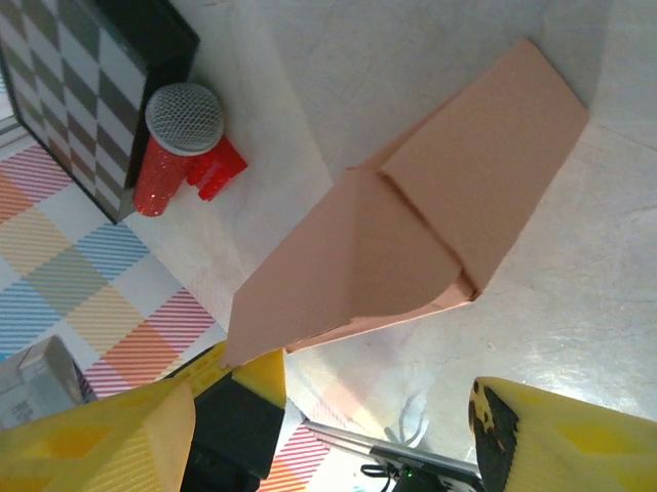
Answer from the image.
If the glittery red tube at column 162, row 173 swapped spots with whatever lies at the centre of the frame, would the centre item head left or right?

left

Would the horizontal pixel coordinate of the centre be smaller than that of the glittery red tube at column 162, row 173?

no

